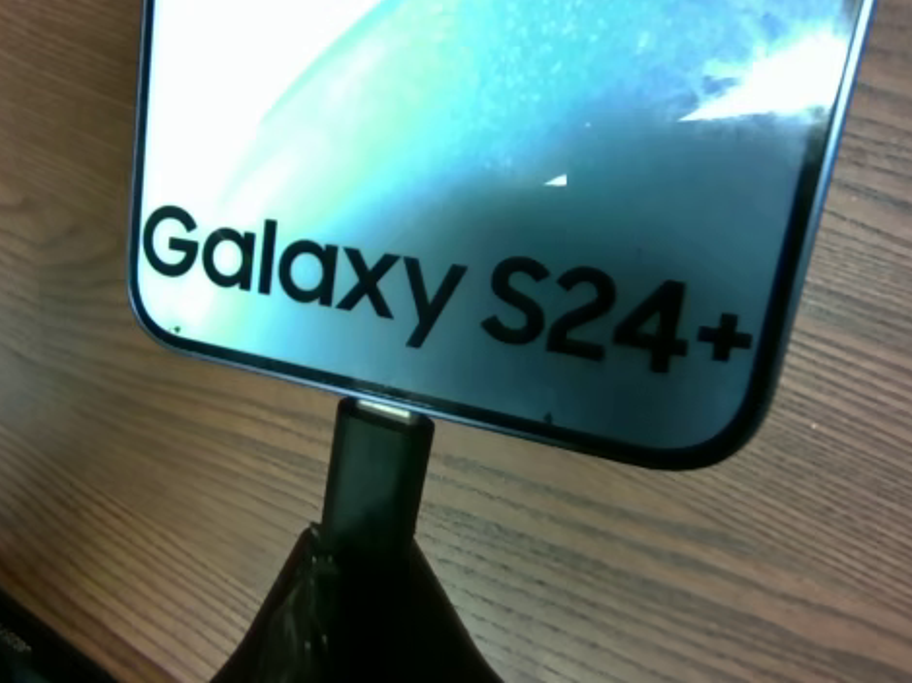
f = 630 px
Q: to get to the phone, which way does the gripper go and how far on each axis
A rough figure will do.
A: right 1 centimetre; up 6 centimetres; back 0 centimetres
